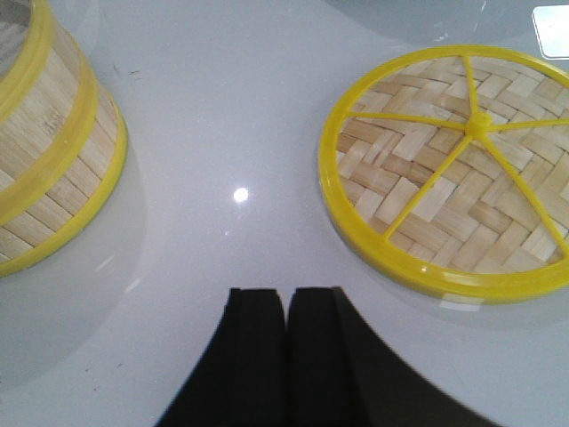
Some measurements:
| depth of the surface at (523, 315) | 28.1 cm. |
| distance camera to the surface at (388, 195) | 30.5 cm. |
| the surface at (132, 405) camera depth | 28.4 cm. |
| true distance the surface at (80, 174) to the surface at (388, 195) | 22.9 cm. |
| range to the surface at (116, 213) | 35.9 cm. |
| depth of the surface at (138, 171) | 37.8 cm. |
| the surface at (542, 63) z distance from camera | 35.3 cm. |
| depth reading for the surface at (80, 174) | 33.4 cm. |
